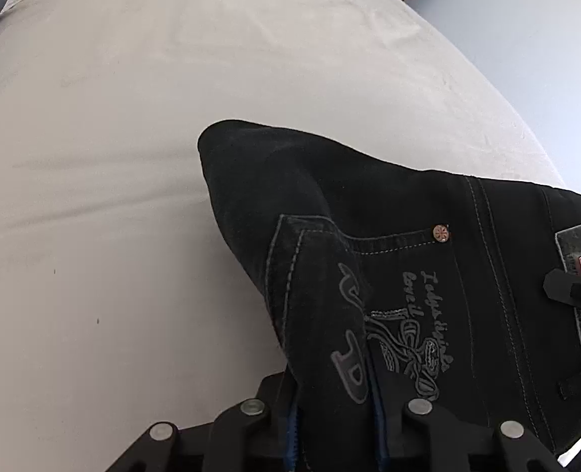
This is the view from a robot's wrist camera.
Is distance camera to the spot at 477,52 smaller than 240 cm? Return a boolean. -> True
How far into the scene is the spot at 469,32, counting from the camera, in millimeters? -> 1248 mm
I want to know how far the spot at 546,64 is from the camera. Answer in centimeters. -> 89.5 cm
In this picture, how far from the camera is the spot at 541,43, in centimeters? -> 88.5 cm
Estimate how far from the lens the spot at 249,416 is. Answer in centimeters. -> 7.4 cm
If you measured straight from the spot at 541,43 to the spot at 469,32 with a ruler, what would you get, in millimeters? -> 462 mm
